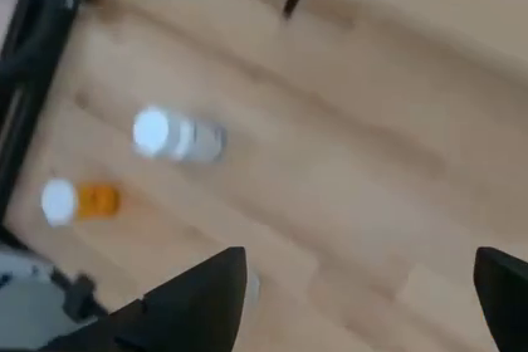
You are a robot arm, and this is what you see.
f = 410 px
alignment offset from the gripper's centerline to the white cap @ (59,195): Left by 28.9 cm, down by 9.6 cm
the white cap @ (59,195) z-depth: 42.4 cm
